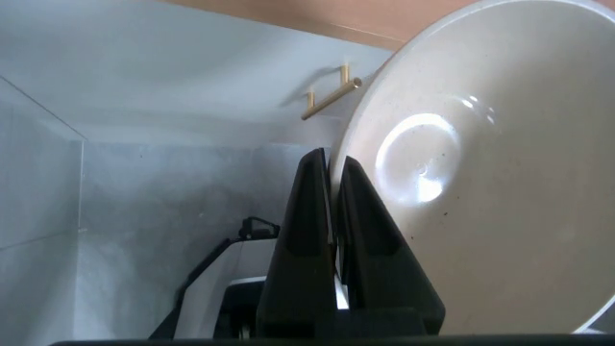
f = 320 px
Now determine: pixel (161, 236) or pixel (605, 204), which is farther from the camera? pixel (161, 236)
what is distance between pixel (605, 204) and pixel (405, 224) 0.087 m
Nearer to camera: pixel (188, 293), or pixel (405, 224)? pixel (405, 224)
